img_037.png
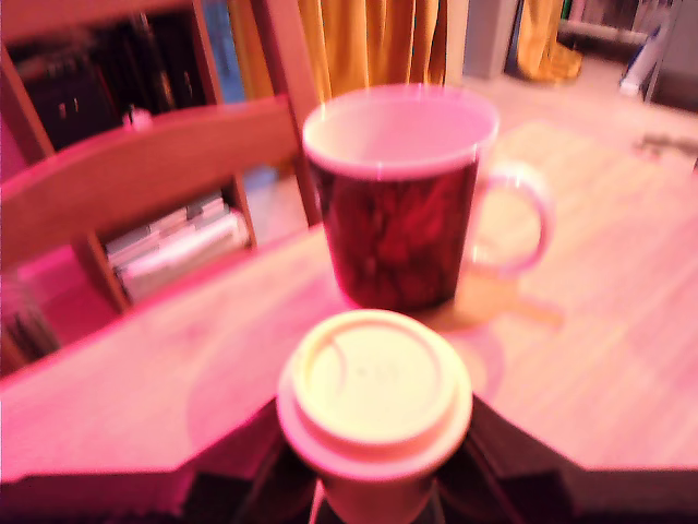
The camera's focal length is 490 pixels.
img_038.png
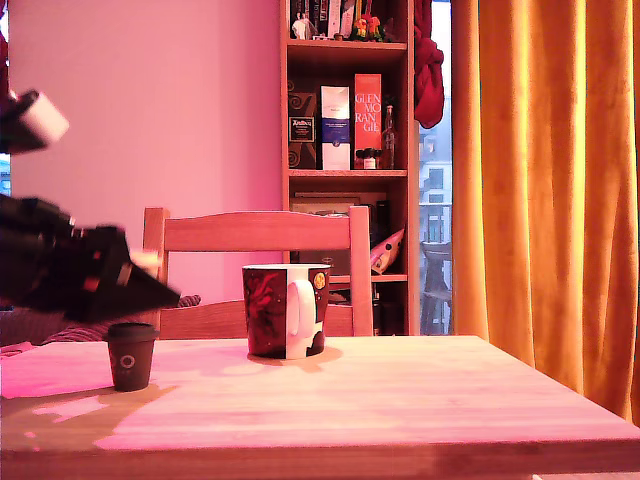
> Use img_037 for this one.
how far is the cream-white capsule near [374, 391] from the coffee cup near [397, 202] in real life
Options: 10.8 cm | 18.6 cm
10.8 cm
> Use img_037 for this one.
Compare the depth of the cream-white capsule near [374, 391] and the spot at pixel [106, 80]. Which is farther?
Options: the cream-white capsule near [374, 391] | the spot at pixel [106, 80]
the spot at pixel [106, 80]
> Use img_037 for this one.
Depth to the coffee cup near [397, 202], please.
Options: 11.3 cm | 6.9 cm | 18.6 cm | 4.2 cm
18.6 cm
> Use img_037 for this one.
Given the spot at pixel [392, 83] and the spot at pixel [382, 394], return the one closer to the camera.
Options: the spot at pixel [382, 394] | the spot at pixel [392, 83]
the spot at pixel [382, 394]
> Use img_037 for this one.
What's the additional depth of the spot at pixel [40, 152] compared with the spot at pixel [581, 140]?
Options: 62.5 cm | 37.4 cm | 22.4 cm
62.5 cm
